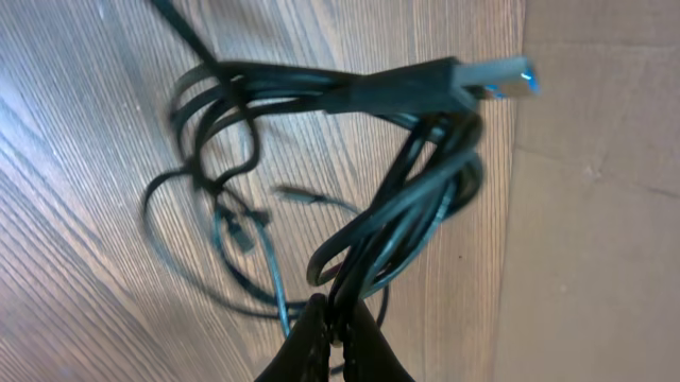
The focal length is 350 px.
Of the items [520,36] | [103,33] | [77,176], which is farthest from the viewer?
[520,36]

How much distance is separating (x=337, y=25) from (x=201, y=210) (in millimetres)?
242

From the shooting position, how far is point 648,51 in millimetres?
335

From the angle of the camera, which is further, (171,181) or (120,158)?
(171,181)

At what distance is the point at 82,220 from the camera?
1.091 feet

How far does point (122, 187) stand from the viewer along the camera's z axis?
1.100ft

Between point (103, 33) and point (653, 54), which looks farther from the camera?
point (653, 54)

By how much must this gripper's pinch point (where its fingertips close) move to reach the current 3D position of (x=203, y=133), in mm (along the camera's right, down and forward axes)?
(-133, -91, 240)

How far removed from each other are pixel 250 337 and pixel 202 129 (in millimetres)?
291

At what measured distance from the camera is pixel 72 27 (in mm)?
276

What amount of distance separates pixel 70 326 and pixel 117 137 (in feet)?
0.718

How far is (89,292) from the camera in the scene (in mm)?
362

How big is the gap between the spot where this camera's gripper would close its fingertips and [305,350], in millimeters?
33

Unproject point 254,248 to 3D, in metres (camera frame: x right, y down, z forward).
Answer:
(-0.105, 0.068, 0.416)

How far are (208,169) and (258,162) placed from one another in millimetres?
52

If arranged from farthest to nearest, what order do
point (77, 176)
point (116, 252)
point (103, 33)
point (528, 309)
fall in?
1. point (528, 309)
2. point (116, 252)
3. point (77, 176)
4. point (103, 33)

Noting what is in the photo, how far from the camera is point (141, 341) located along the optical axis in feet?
1.335

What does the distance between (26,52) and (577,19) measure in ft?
1.753

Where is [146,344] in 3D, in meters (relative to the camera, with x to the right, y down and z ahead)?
(-0.234, 0.183, 0.410)

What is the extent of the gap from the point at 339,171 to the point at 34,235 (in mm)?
310

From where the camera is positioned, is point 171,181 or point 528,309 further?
point 528,309

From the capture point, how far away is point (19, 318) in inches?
13.61

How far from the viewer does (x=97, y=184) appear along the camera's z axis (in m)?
0.326

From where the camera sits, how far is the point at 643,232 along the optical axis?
1.278ft

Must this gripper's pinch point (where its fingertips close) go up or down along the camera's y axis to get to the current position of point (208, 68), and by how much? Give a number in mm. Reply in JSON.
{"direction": "up", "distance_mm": 150}

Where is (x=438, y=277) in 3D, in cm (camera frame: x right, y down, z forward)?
(16.0, 14.1, 57.0)

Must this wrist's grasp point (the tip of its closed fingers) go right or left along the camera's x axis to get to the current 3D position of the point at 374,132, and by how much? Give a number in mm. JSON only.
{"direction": "right", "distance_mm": 41}
